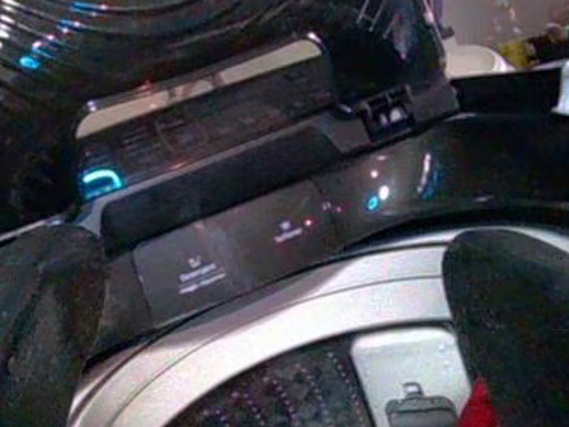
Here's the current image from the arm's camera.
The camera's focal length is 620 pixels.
range the spot at pixel [423, 343] to the spot at pixel [52, 261] (cm): 55.2
far object the spot at pixel [423, 343] vs the spot at pixel [147, 254]: spot at pixel [423, 343]
the spot at pixel [479, 106] to the spot at pixel [20, 175] depth separation (cm): 9.4
